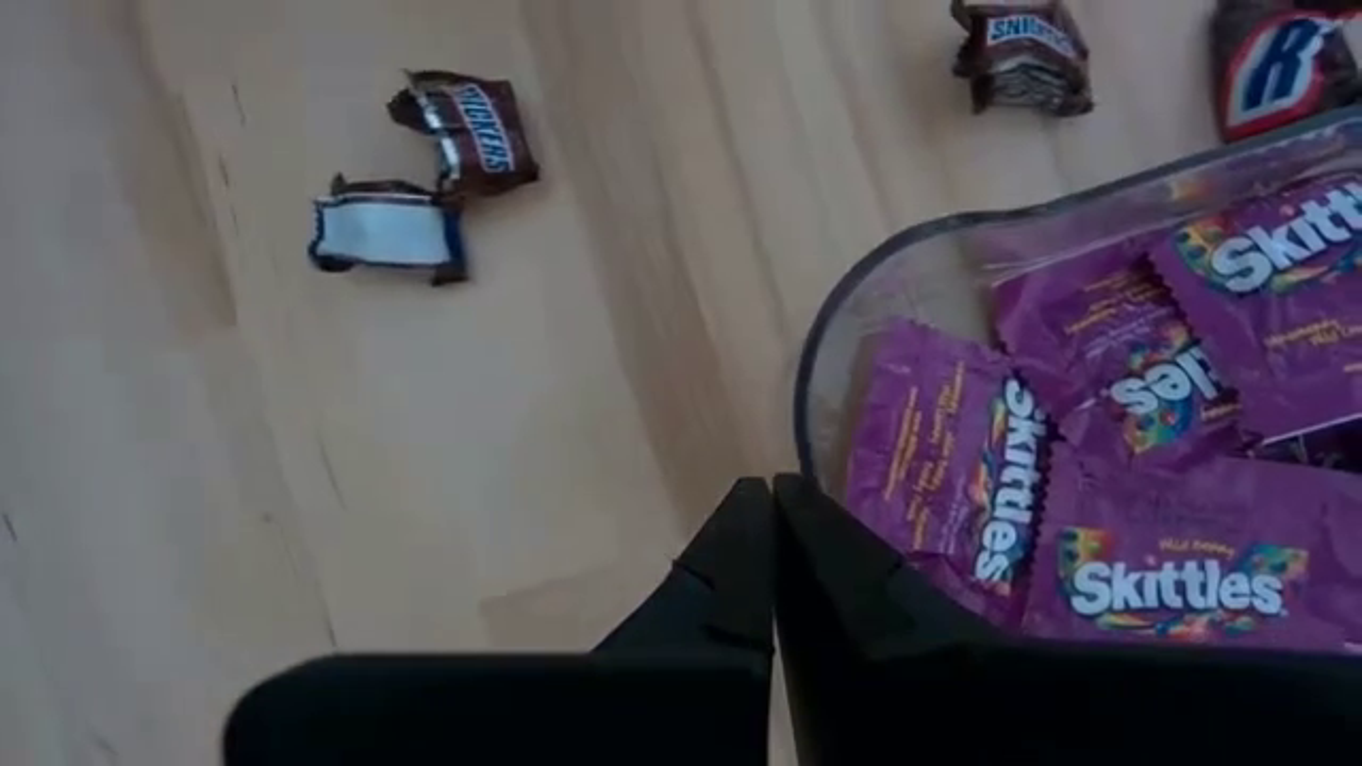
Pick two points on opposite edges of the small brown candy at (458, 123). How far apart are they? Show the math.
True size: about 3.6 cm
Opposite edges: (441, 71), (482, 197)
Apparent size = sqrt((482 - 441)^2 + (197 - 71)^2) = 133 px
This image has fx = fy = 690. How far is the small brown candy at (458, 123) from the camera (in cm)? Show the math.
Depth = focal length * true size / apparent size = 690 * 3.6 / 133 = 18.7 cm
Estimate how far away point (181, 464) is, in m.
0.212
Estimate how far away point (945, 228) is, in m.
0.211
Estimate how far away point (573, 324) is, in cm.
21.1
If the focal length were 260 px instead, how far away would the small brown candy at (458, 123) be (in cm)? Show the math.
Depth = focal length * true size / apparent size = 260 * 3.6 / 133 = 7.0 cm
